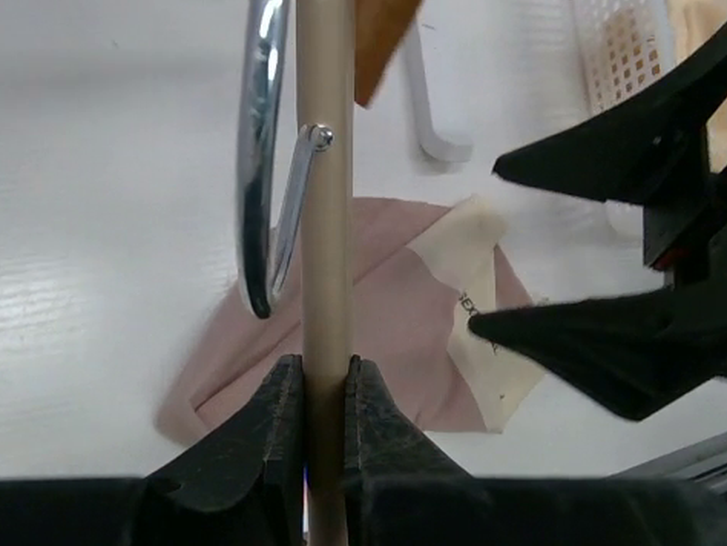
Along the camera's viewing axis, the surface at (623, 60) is 0.455 m out.
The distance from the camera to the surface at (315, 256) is 0.119 m.
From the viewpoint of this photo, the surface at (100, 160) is 0.339 m away.
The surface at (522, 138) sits 0.478 m from the camera.
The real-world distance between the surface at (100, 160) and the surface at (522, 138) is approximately 0.309 m.
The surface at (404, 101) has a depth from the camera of 0.434 m.
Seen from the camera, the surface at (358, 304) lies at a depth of 0.393 m.
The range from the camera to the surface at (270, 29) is 0.096 m.
